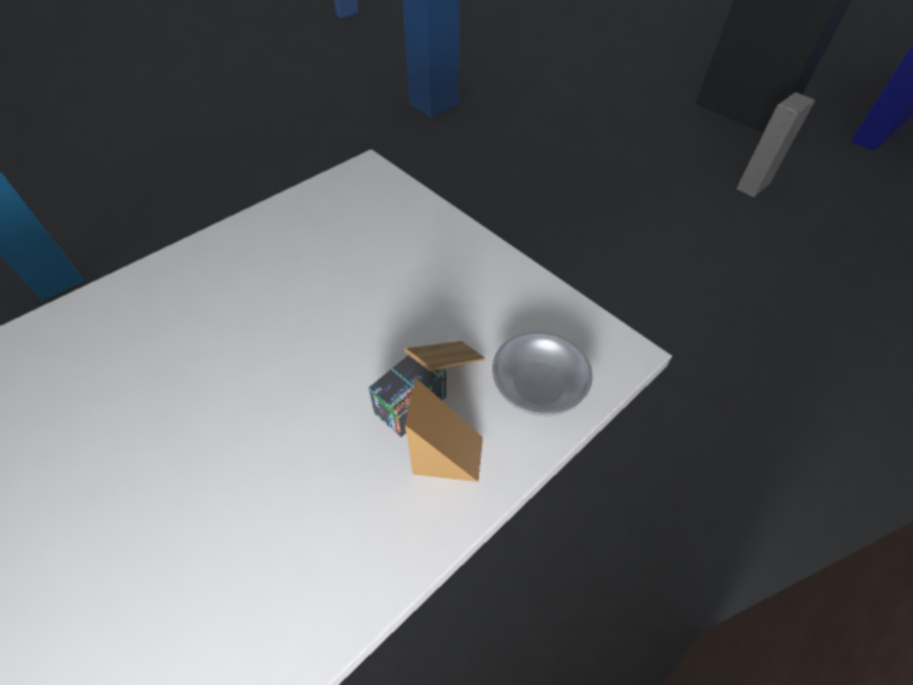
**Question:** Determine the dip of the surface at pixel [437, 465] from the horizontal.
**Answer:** 90°.

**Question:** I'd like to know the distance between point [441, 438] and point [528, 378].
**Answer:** 7 in.

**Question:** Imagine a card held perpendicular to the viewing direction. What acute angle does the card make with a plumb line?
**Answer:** 52°.

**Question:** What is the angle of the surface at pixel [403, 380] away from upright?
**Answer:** 90°.

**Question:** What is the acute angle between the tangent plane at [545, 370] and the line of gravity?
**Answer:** 88°.

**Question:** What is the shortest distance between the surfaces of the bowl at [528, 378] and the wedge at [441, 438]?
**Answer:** 2 in.

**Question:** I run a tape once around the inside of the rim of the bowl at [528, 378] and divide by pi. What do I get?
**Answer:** 5 in.

